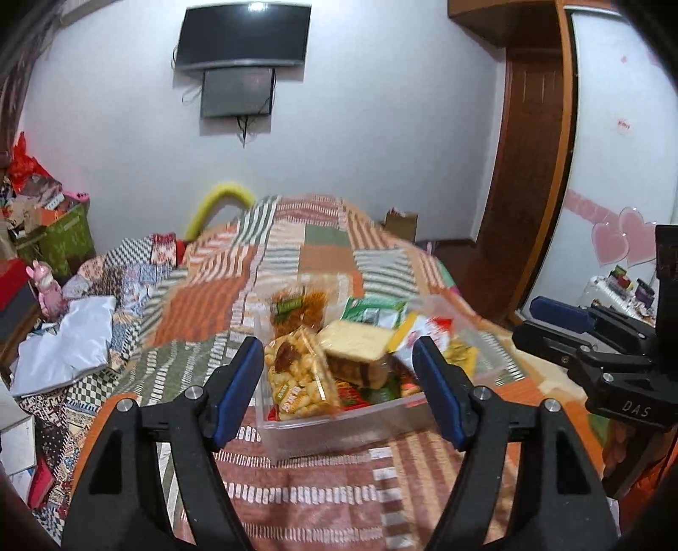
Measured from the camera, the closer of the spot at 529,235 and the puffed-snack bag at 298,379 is the puffed-snack bag at 298,379.
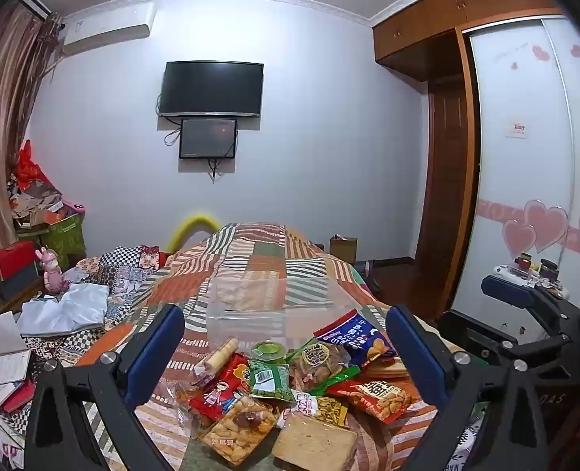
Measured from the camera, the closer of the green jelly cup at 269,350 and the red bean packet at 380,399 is the red bean packet.
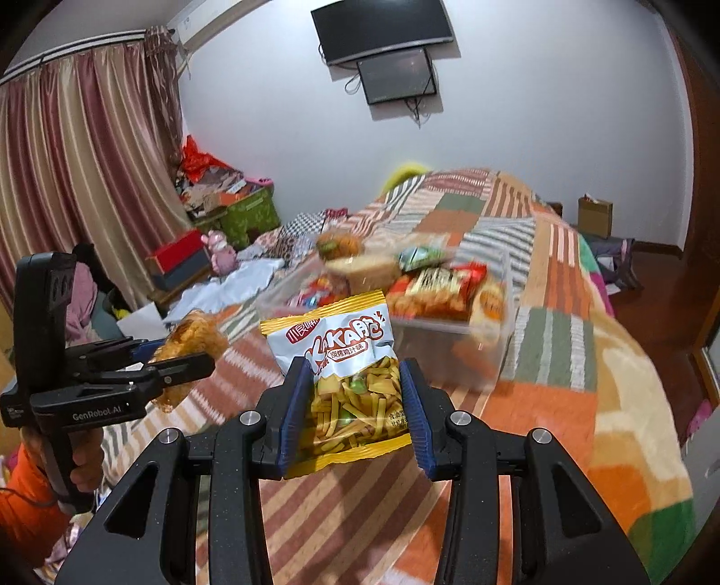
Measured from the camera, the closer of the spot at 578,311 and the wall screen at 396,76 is the spot at 578,311.
